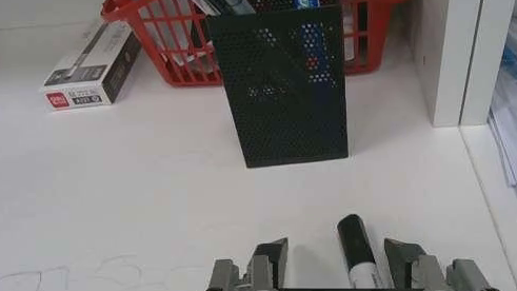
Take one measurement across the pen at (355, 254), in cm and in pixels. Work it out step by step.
True size ≈ 1.4 cm
Opposite edges: (346, 257), (371, 249)
Apparent size = √((371 − 346)² + (257 − 249)²) = 26 px
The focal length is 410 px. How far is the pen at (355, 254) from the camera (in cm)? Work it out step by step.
Distance = focal length × true size / apparent size = 410 × 1.4 / 26 = 22.1 cm
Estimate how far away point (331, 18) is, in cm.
21.8
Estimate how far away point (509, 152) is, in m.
0.268
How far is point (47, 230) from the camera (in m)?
0.264
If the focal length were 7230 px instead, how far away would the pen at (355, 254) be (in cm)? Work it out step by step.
Distance = focal length × true size / apparent size = 7230 × 1.4 / 26 = 389.3 cm
